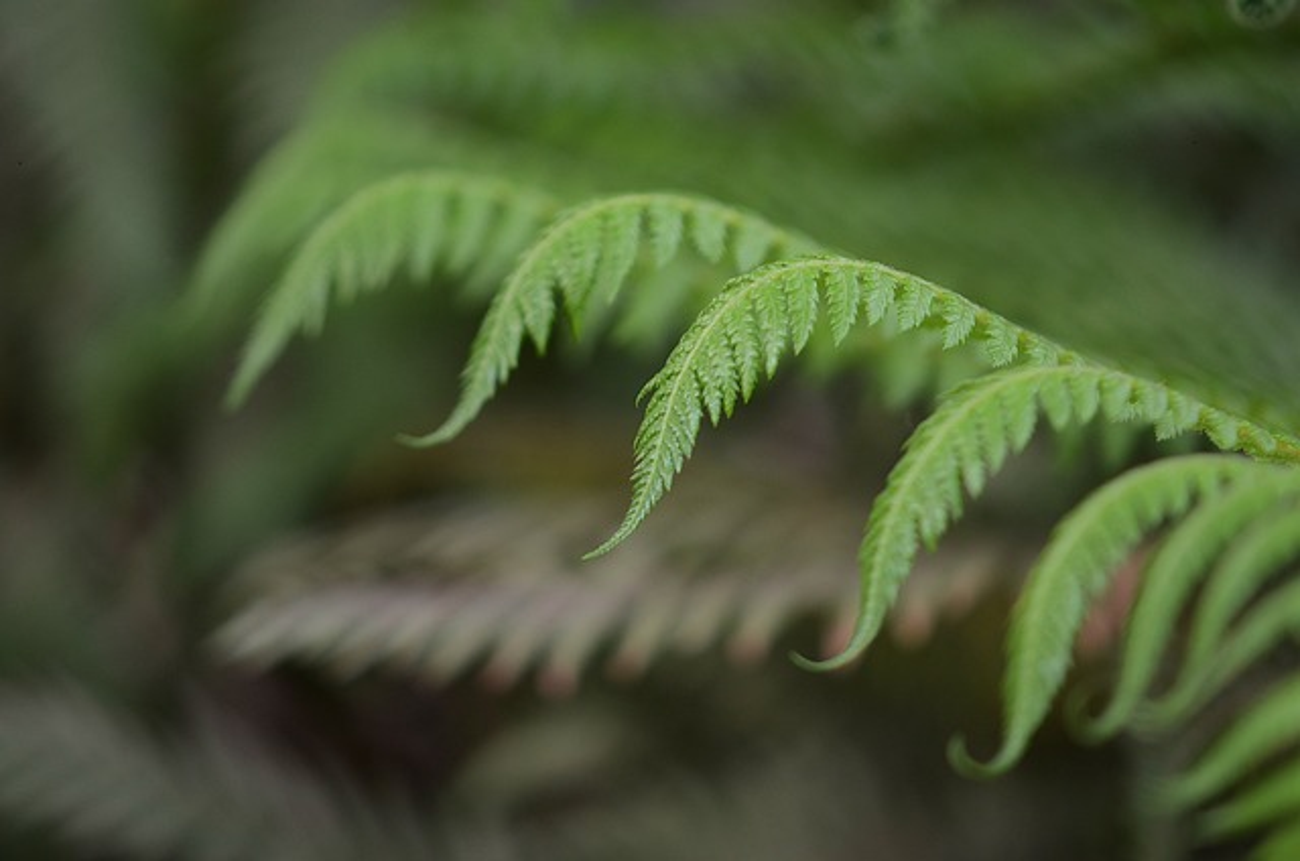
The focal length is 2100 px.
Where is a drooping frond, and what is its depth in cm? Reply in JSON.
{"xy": [783, 329], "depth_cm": 35.1}
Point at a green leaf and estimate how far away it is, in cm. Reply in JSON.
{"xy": [1079, 585], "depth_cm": 36.6}
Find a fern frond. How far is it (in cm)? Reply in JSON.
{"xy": [559, 606], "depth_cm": 54.0}
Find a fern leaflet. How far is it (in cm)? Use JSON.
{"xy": [604, 271], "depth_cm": 39.0}
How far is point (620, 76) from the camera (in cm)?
61.6
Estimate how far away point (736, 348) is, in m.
0.35
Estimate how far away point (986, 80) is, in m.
0.59
